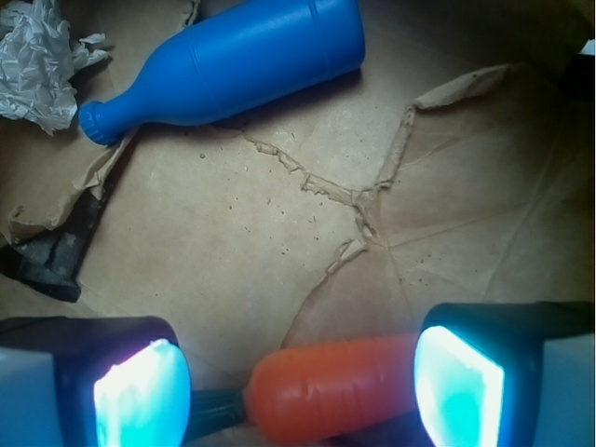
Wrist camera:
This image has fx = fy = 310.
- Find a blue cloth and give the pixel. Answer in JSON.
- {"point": null}
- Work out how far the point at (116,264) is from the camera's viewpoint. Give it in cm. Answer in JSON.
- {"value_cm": 14}
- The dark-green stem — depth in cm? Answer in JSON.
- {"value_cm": 12}
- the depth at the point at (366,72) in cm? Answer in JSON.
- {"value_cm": 12}
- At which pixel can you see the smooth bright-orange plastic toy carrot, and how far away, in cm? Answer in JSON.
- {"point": [331, 386], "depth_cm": 9}
